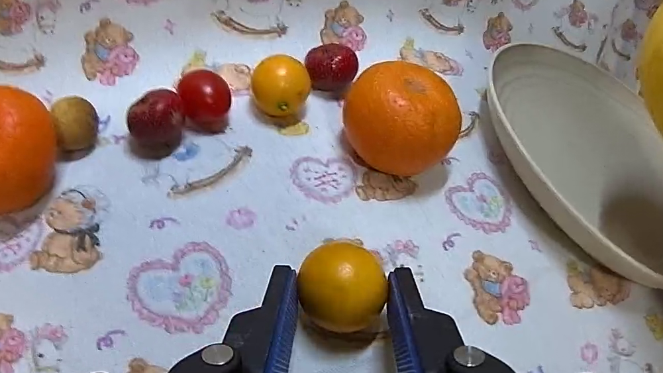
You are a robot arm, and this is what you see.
- Which of the oranges and the plate is at the greater distance from the camera?
- The plate is the more distant one.
- Quick check: width of one of the oranges?
- About 5.0 cm, judging by the image.
- the depth at the table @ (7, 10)?
- Roughly 13.5 cm from the viewpoint.
